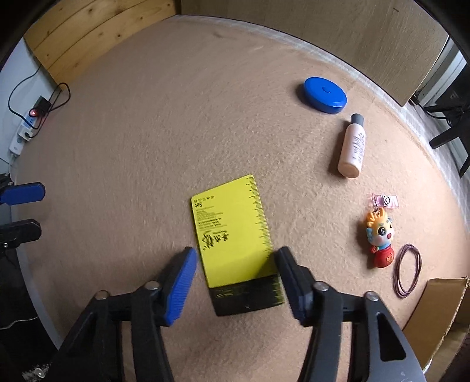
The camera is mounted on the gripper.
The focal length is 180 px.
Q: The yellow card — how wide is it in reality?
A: Somewhere near 5 cm.
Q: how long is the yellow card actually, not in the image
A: 7 cm or so.
